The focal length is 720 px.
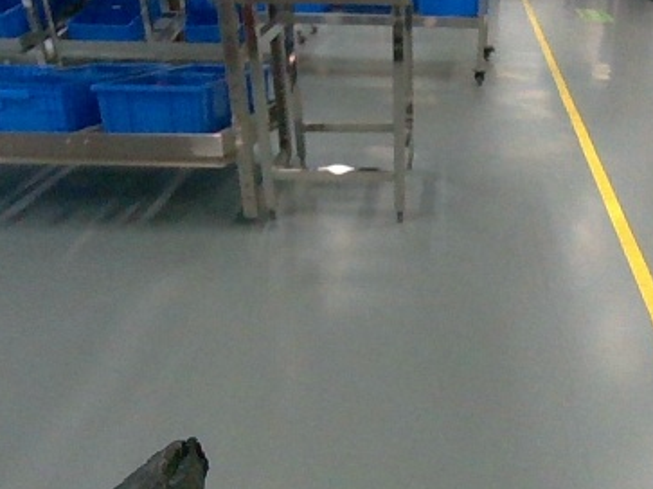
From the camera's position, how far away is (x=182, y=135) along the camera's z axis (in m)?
2.42

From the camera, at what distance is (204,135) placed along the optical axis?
7.916 feet

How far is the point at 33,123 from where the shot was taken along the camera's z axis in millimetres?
2548

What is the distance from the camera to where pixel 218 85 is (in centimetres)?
253.2

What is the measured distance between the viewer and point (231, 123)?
8.638 ft

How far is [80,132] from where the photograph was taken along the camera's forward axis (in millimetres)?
2498

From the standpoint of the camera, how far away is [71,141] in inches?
97.88
